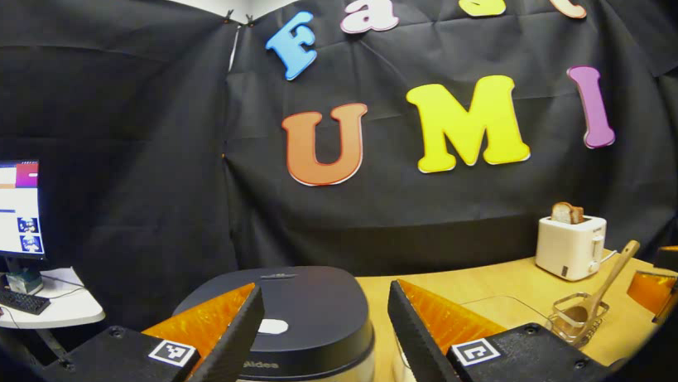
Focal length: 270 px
I'd like to know the distance between the point at (553, 200) and the point at (464, 253). In cm, please. Roughly is fine. Answer: Approx. 32 centimeters
Between the point at (539, 294) and the point at (502, 84), what's the distance in cm? Roughly is fine. Answer: Approx. 64 centimeters
What's the camera depth reading for the point at (157, 41) in cm? Roughly is fine. Answer: Approx. 68 centimeters
What's the 3D distance the point at (288, 45) to the point at (212, 13) in cm? Roughly is fine. Answer: Approx. 46 centimeters
Need depth of the point at (553, 200) from the camera. In cm, please. Roughly is fine. Answer: Approx. 57 centimeters
From the camera's viewpoint, is the point at (464, 253) closer in than the point at (212, 13)? Answer: Yes
What distance is the point at (502, 84) from the camera at in cm? Roughly is fine. Answer: Approx. 59 centimeters
